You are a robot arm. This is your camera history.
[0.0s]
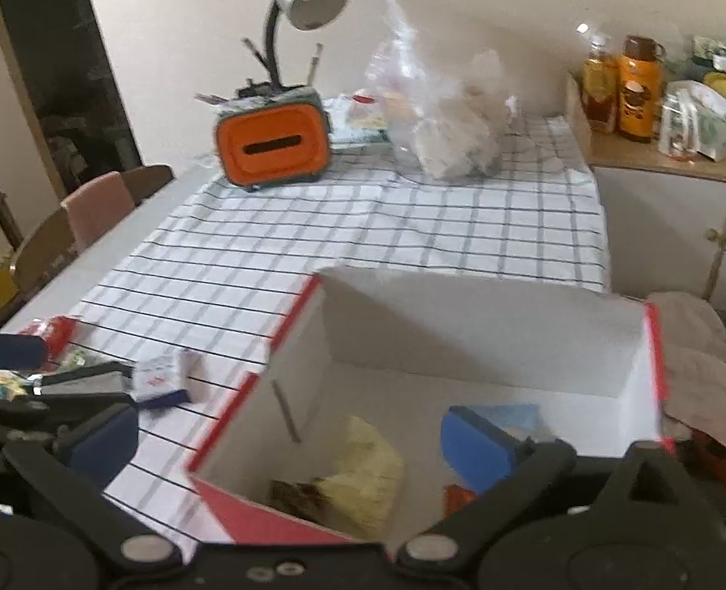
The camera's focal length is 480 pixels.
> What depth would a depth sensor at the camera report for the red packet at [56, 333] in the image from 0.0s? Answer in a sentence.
The red packet at [56, 333] in the image from 0.0s sits about 52.3 cm away.
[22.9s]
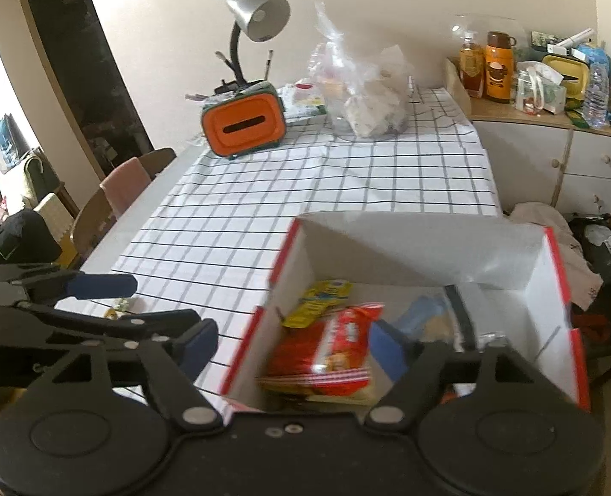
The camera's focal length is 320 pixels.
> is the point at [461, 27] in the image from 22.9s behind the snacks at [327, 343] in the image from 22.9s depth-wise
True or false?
true
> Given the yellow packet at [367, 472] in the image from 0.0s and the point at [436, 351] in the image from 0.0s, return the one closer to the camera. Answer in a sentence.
The yellow packet at [367, 472] in the image from 0.0s is closest.
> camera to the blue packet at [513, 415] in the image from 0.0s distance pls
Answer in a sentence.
The depth is 38.6 cm.
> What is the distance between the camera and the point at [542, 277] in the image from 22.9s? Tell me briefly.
Close to 26.5 cm.
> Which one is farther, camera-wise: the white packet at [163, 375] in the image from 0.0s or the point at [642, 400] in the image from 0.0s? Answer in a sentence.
That would be the white packet at [163, 375] in the image from 0.0s.
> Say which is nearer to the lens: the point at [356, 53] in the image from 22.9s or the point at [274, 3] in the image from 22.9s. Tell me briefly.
Going with the point at [356, 53] in the image from 22.9s.
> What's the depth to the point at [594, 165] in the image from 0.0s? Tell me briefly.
Looks like 72.4 cm.
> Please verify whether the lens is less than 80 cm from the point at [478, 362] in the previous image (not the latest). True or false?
true
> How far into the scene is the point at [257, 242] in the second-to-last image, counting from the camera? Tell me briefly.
Somewhere near 68.2 cm.
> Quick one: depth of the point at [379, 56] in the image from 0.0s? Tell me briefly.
Maybe 68.9 cm.
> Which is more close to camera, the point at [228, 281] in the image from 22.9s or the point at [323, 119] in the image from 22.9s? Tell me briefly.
the point at [228, 281] in the image from 22.9s
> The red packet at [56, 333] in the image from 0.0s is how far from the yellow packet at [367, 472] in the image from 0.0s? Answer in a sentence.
I'd say 45.1 cm.
